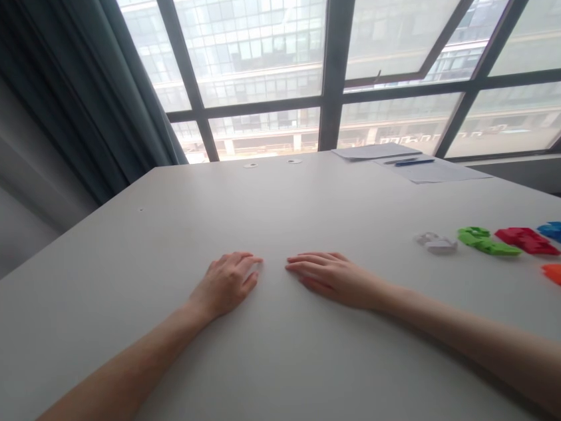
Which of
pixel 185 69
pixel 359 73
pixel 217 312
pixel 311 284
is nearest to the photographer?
pixel 217 312

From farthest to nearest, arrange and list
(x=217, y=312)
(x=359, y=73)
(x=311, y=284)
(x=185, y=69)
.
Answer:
(x=359, y=73), (x=185, y=69), (x=311, y=284), (x=217, y=312)

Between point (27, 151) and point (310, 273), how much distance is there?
58.01 inches

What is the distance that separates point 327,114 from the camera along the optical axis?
1.29m

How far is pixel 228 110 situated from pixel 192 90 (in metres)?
0.23

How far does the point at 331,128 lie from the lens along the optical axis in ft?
4.41

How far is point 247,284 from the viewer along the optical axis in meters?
0.32

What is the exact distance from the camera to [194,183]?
981 millimetres

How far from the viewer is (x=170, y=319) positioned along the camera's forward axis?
0.808ft

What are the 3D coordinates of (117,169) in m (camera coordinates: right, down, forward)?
(-0.993, -0.333, 1.144)

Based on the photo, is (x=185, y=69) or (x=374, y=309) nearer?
(x=374, y=309)

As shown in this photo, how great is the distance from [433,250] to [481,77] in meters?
1.58

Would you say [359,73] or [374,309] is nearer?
[374,309]

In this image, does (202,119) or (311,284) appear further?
(202,119)

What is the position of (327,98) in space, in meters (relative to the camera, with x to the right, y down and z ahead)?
(0.257, -0.842, 1.222)

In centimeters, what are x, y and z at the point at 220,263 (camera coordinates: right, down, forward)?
(-10.3, 11.8, 34.1)

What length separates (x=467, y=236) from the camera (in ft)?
1.40

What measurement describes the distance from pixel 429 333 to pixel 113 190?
1.59m

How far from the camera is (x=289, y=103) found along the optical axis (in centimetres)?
127.5

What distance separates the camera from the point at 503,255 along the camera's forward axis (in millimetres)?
393

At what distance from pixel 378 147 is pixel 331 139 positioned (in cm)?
49.9

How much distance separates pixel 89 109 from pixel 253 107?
0.87m

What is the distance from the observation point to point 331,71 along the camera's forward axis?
115.3cm
